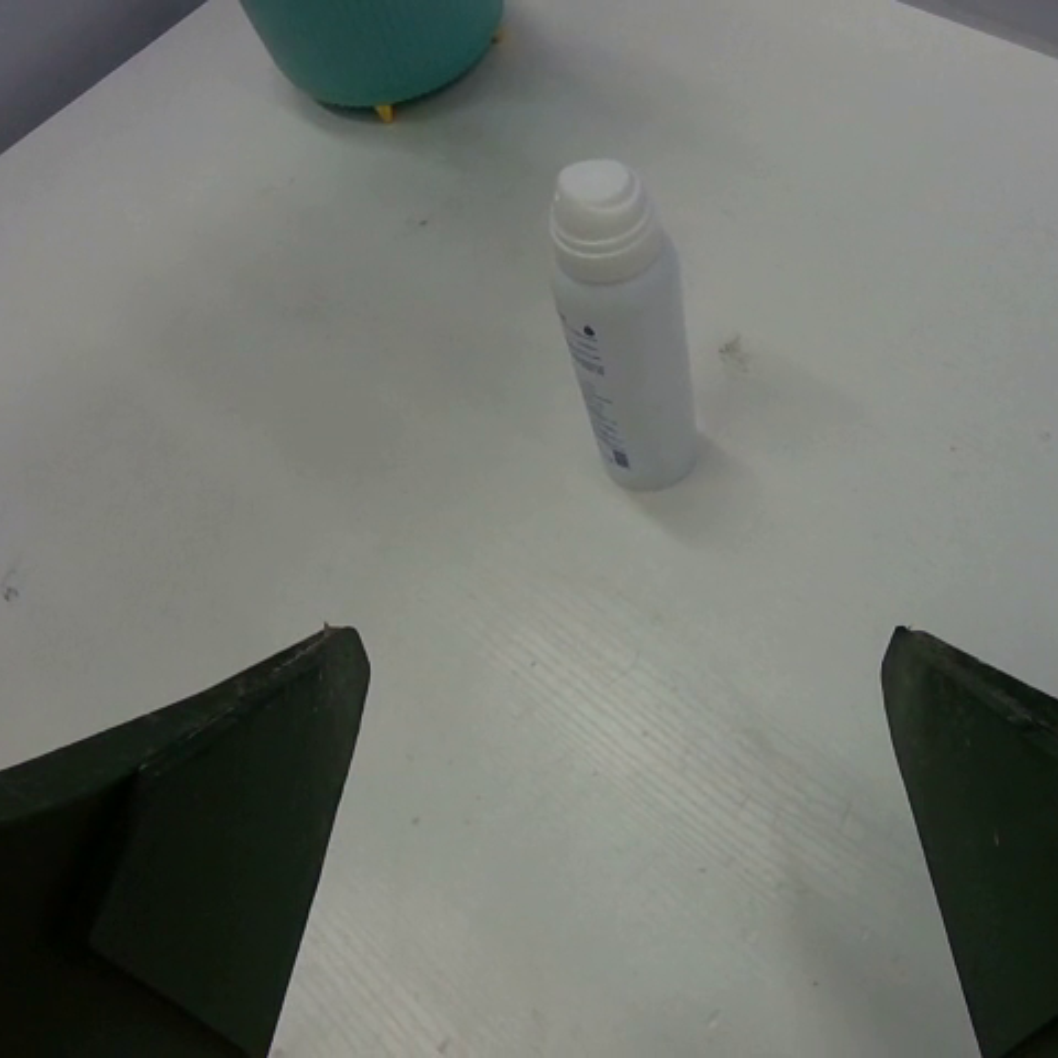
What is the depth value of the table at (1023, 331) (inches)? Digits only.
15.4
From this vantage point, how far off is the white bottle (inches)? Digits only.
11.2
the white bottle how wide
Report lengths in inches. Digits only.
1.7
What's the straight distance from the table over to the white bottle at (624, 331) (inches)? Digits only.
8.3
